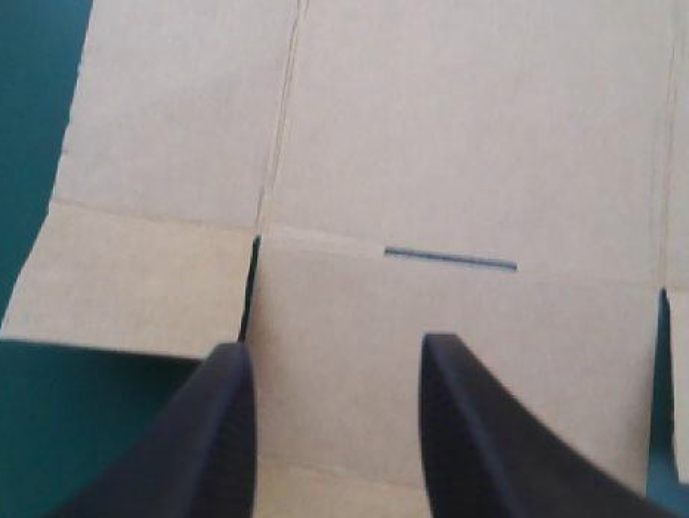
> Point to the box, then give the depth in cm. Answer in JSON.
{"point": [482, 104], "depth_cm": 33.7}
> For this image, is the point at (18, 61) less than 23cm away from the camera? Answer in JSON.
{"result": false}
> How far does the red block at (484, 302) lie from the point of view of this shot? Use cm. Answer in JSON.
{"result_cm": null}
